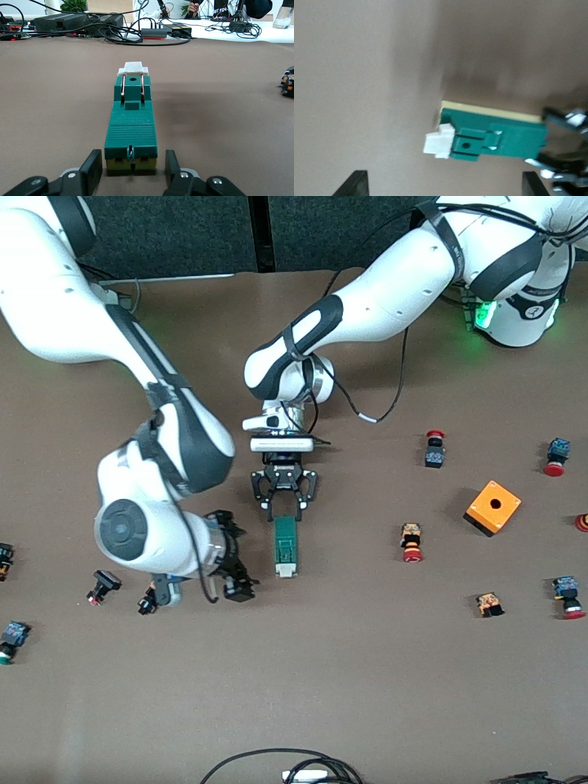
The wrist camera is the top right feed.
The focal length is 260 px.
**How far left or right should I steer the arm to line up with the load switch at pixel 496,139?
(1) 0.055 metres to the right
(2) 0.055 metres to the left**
(1)

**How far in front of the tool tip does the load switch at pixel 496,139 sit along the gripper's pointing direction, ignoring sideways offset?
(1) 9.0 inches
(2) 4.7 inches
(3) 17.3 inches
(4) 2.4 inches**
(2)

